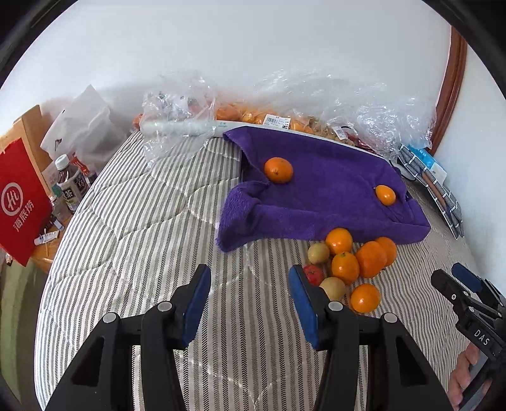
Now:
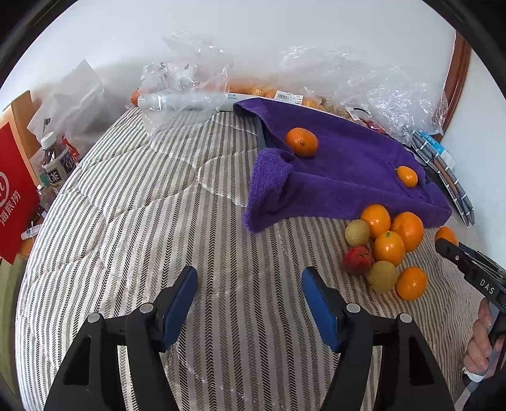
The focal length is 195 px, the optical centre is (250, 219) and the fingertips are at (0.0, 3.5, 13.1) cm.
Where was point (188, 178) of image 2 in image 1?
[180, 205]
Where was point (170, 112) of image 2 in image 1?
[167, 144]
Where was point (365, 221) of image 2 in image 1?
[326, 243]
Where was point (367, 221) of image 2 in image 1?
[329, 243]
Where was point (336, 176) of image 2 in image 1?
[306, 202]
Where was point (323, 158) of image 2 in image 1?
[298, 184]
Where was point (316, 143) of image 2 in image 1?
[290, 171]
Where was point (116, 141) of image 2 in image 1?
[122, 167]
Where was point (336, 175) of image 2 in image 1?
[306, 200]
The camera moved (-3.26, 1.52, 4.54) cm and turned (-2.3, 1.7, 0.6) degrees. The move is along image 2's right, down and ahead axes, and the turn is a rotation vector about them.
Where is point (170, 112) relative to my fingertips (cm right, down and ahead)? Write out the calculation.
Same point in image 1: (167, 144)
Lens distortion: too large to triangulate
Depth ≈ 20.7 cm
Right of the camera ≈ -10.2 cm
Down from the camera ≈ -13.7 cm
Offset = (right, down, depth) − fingertips = (-10.2, -13.7, 20.7) − (0.0, 3.5, 13.1) = (-10.2, -17.2, 7.6) cm
Would the fingertips close on that exact spot? no
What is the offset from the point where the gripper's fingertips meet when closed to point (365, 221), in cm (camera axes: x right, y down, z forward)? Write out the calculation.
Same point in image 1: (326, 243)
Lens distortion: too large to triangulate
Depth ≈ 16.3 cm
Right of the camera ≈ 11.0 cm
Down from the camera ≈ 0.2 cm
Offset = (right, down, depth) − fingertips = (11.0, 0.2, 16.3) − (0.0, 3.5, 13.1) = (11.0, -3.3, 3.2) cm
Would the fingertips close on that exact spot? no
